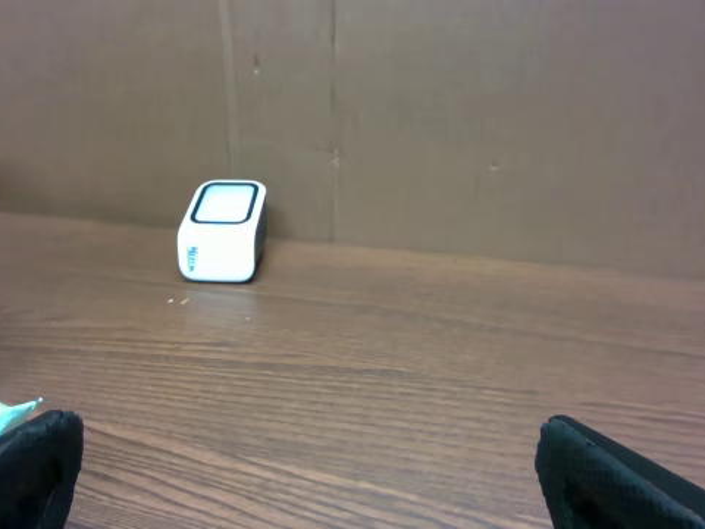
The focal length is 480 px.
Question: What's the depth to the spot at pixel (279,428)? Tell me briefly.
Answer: Looking through the camera, the spot at pixel (279,428) is about 34.1 centimeters away.

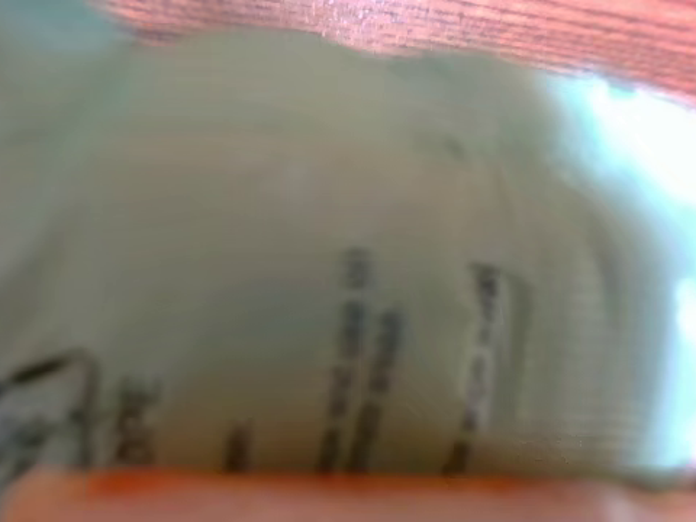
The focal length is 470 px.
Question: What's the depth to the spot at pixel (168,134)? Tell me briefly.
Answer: Looking through the camera, the spot at pixel (168,134) is about 11.6 centimeters away.

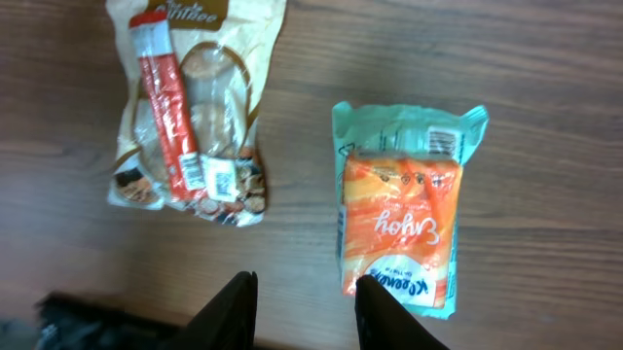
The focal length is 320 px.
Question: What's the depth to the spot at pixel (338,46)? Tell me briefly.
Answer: Looking through the camera, the spot at pixel (338,46) is about 25.8 centimeters away.

